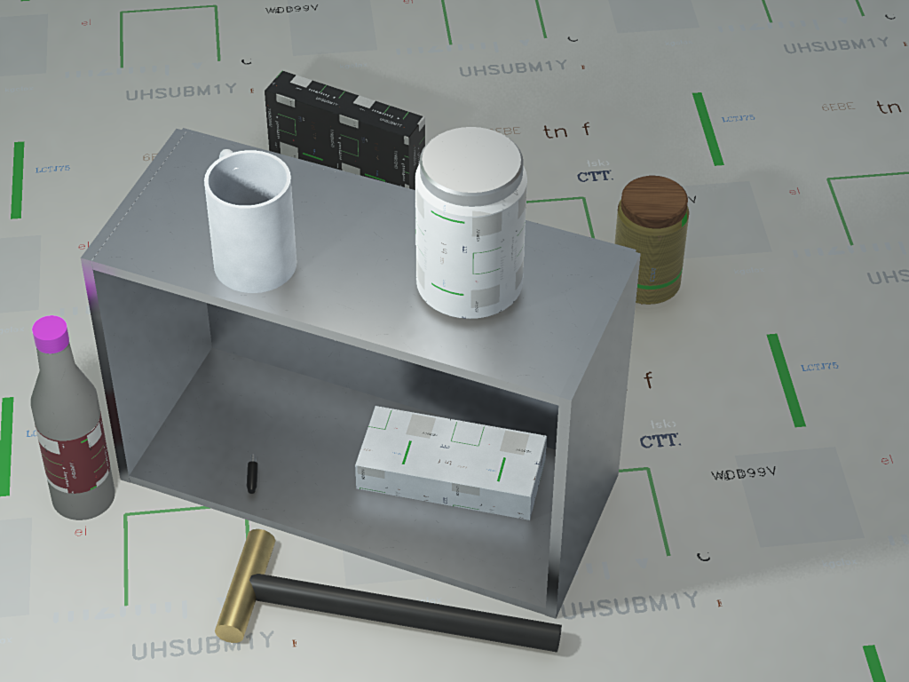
Let me know the depth of the bottle seen at <69, 427>. (in metres) -> 1.81m.
So how far away from us is the hammer seen at <363, 605> in this picture (metres)? -> 1.82m.
Work out whether the box seen at <451, 463> or the point at <516, 130> is the more distant one. -> The point at <516, 130>.
how far away is the plug seen at <252, 474> from the camera in this shot
(in metres) -> 1.92m.
1m: is the point at <122, 373> farther than that from the camera? -> Yep.
How far back from the lens is the point at <812, 336> (metres)? -> 2.08m.
How far off is the point at <157, 291> from whoever took this picture (metres)? -> 1.88m.
Estimate the real-world distance between the plug seen at <252, 474> and the point at <122, 373>. (in metres) -> 0.16m.
